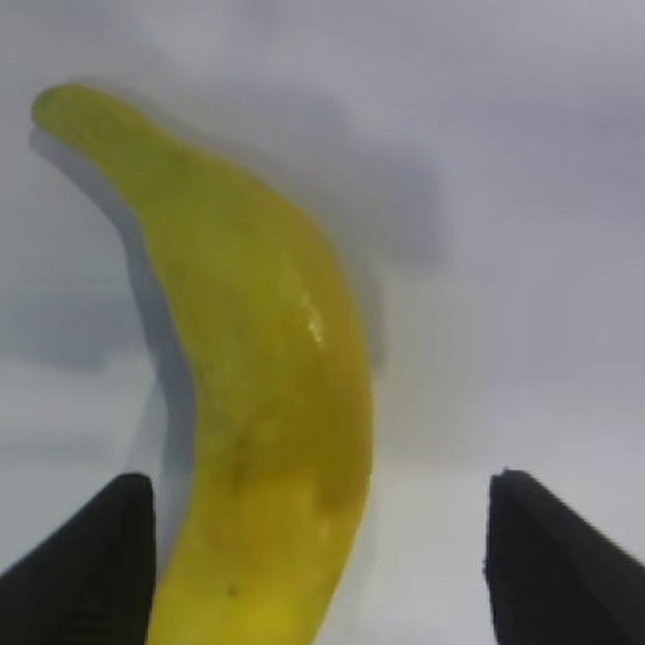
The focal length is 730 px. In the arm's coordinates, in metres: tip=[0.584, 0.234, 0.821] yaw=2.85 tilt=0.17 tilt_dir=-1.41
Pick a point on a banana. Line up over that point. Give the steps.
Banana: pixel (267, 322)
Going straight down, the gripper lands at: (324, 485)
Offset right in the picture ≈ -0.011 m
Offset up in the picture ≈ 0.030 m
Picture right, in the arm's axes = (cos(yaw), sin(yaw)) = (cos(2.85), sin(2.85)) = (-0.958, 0.287)
Picture up, in the arm's axes = (-sin(yaw), cos(yaw)) = (-0.287, -0.958)
Move = offset right * picture right + offset up * picture up = -0.011 * (-0.958, 0.287) + 0.030 * (-0.287, -0.958) = (0.002, -0.032) m
New position = tip + move = (0.584, 0.234) + (0.002, -0.032) = (0.586, 0.202) m
Length of the move = sqrt(0.002^2 + (-0.032)^2) = 0.032 m
Lined up already (within 0.02 m)? 0.032 >= 0.02, so no
